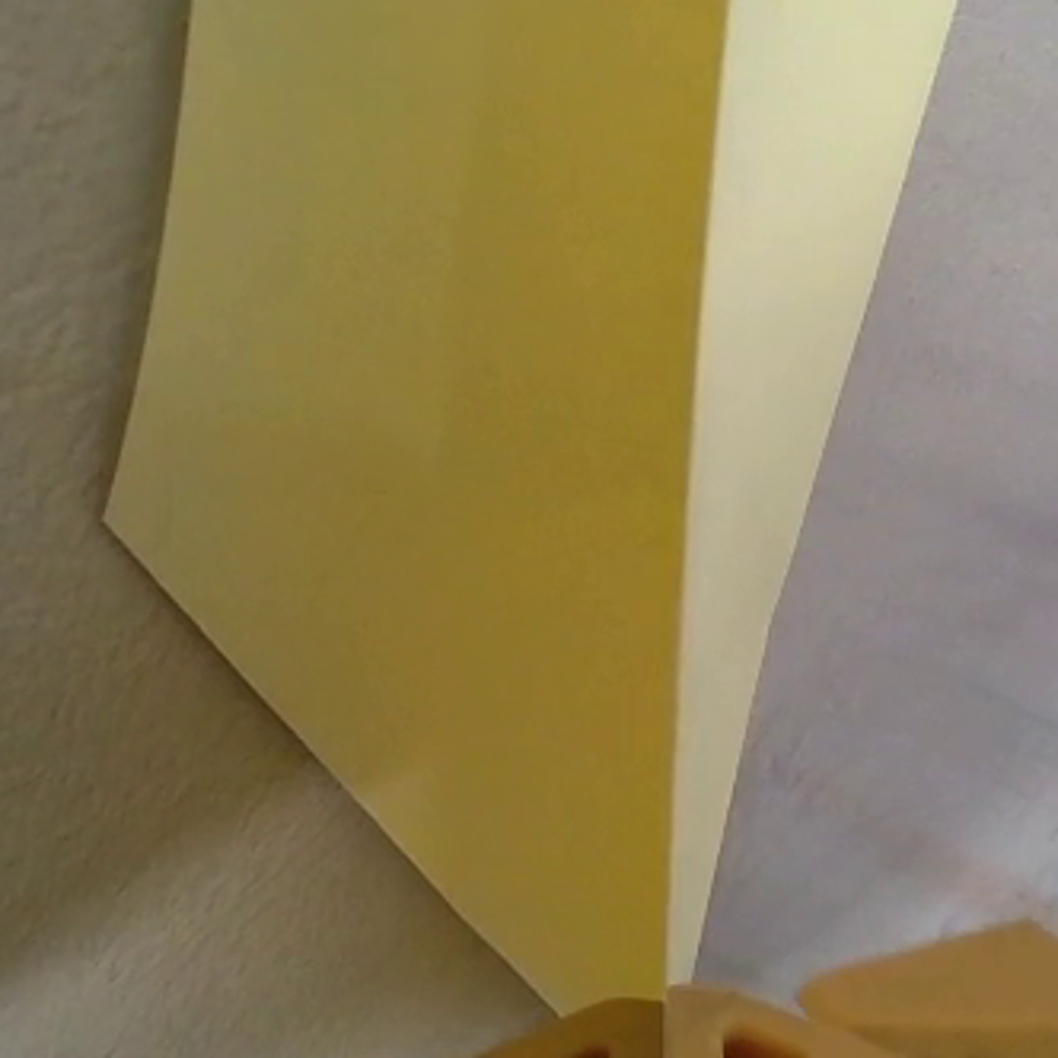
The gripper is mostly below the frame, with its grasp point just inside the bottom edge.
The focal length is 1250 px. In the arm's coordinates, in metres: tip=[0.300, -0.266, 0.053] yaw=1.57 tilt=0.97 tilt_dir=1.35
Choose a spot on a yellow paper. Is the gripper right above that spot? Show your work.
Yellow paper: pixel (549, 122)
Where the gripper would land: (520, 957)
Offset right in the picture ≈ 0.010 m
Offset up in the picture ≈ 0.064 m
Picture right, in the arm's axes = (cos(yaw), sin(yaw)) = (cos(1.57), sin(1.57)) = (0.001, 1.000)
Picture up, in the arm's axes = (-sin(yaw), cos(yaw)) = (-1.000, 0.001)
Move = offset right × picture right + offset up × picture up = 0.010 × (0.001, 1.000) + 0.064 × (-1.000, 0.001) = (-0.064, 0.010) m
Target = tip + move = (0.300, -0.266) + (-0.064, 0.010) = (0.236, -0.256) m
Distance to move = √((-0.064)² + 0.010²) = 0.065 m
Lined up (within 0.02 m)? 0.065 ≥ 0.02, so no
